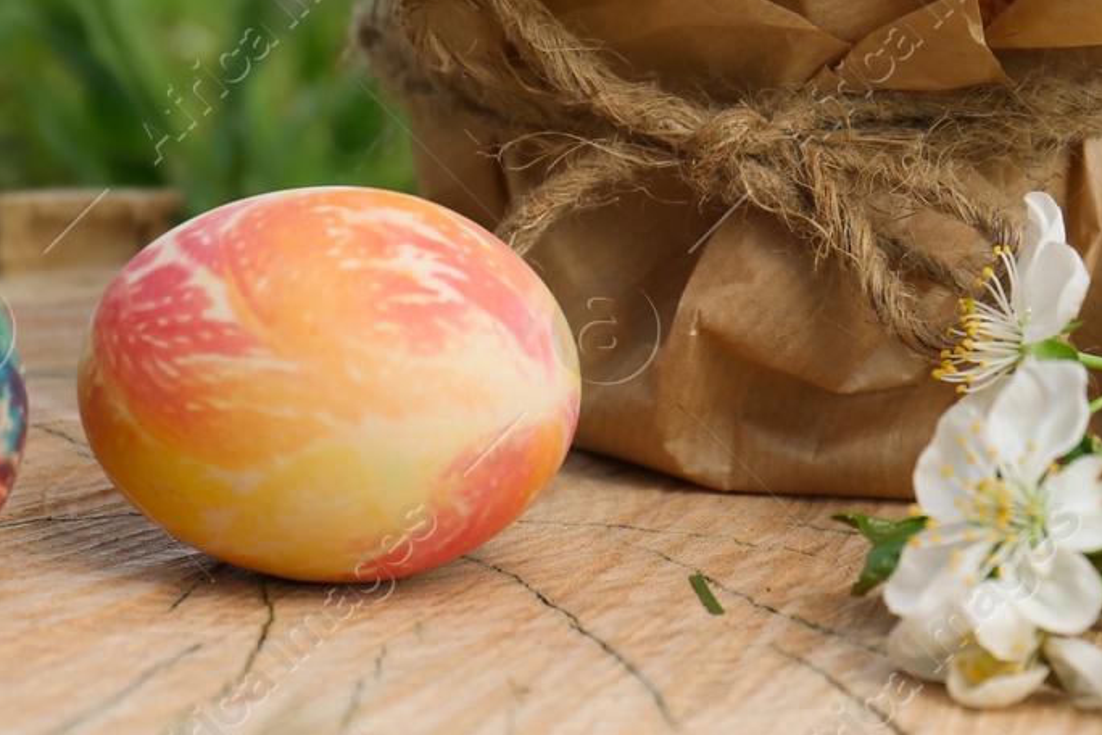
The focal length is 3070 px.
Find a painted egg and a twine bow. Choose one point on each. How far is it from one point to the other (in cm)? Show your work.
Painted egg: at (331, 386), depth ≈ 35.2 cm
Twine bow: at (787, 132), depth ≈ 38.8 cm
Gap in the image plane ≈ 5.8 cm
Depth gap = 38.8 - 35.2 = 3.6 cm
Distance = √(gap in the image plane² + depth gap²) = √(5.8² + 3.6²) = 6.8 cm
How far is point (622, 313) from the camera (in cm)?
41.1
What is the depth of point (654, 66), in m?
0.401
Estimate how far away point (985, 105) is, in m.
0.395
